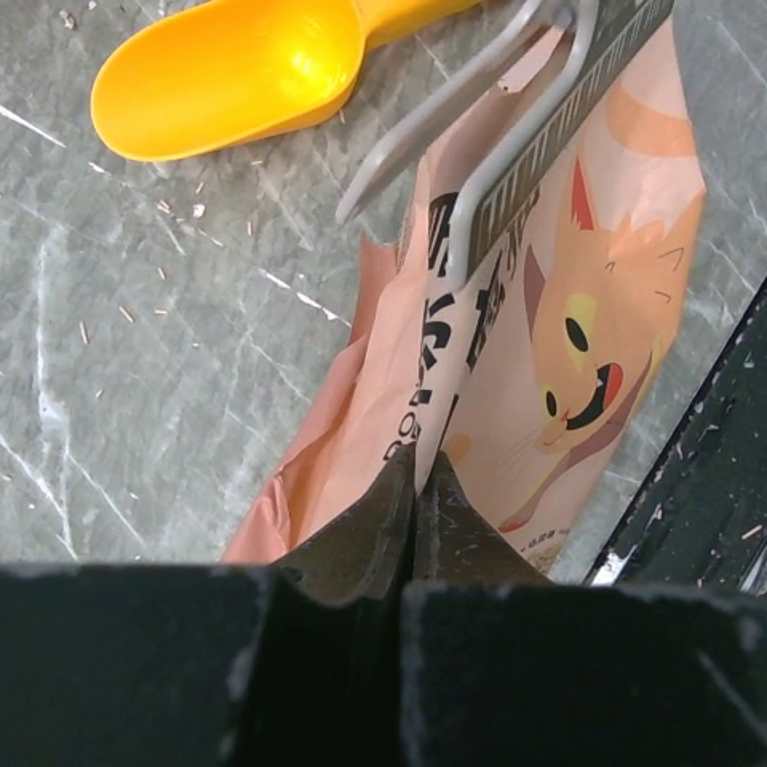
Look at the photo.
[request] Depth of the scoop from the viewer, in m?
[reply] 0.277 m from the camera.
[request] Which side would I find the scoop on relative to my fingers, left or right?
[reply] Pretty sure it's left.
[request] Is the bag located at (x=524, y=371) less than 0.03 m from the gripper's fingertips? Write 1 for yes and 0 for no.
[reply] 0
